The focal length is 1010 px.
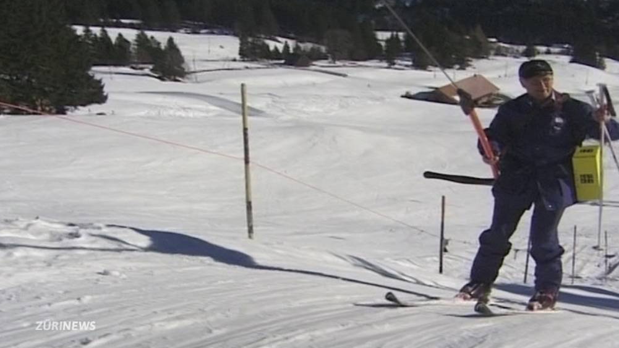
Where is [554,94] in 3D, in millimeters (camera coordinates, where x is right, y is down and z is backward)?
(1478, -480, -6082)

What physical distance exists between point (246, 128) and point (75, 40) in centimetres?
3013

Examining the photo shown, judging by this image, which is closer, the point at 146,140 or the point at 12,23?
the point at 146,140

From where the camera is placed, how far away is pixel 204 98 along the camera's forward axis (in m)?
40.2

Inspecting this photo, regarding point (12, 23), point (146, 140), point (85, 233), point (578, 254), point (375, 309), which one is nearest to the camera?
point (375, 309)

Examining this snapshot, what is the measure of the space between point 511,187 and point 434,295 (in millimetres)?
1276

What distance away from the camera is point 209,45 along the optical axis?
70.9 metres

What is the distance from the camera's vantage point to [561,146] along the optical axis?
6.05 m

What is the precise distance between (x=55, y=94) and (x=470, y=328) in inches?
1273

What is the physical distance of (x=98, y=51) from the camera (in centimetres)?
5775

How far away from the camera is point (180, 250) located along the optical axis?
28.0ft

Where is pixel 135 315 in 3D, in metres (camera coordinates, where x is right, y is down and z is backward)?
(-0.95, 0.77, -5.50)

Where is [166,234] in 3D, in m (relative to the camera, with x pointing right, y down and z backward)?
(-1.32, 0.56, -9.32)

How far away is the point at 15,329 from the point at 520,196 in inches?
120

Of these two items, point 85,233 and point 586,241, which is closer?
point 85,233

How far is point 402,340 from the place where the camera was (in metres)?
4.92

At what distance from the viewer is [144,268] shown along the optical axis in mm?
7141

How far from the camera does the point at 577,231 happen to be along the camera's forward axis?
17.5 metres

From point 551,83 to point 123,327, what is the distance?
2899 mm

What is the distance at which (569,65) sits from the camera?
198 ft

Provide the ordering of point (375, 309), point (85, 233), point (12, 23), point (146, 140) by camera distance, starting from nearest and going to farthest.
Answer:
point (375, 309), point (85, 233), point (146, 140), point (12, 23)

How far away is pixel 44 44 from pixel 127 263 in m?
30.7

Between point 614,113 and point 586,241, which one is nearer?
point 614,113
